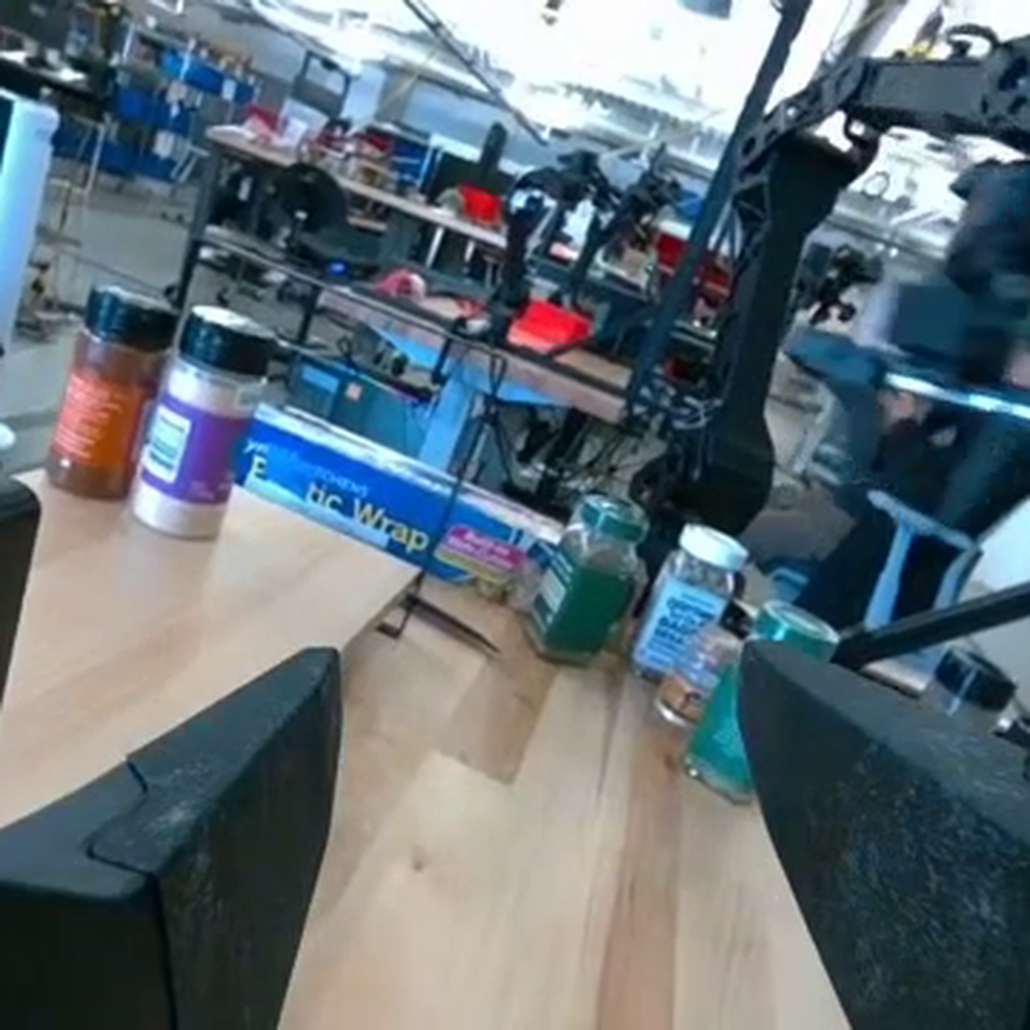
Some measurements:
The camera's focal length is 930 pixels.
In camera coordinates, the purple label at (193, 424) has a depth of 0.45 m.
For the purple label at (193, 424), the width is 0.04 m.
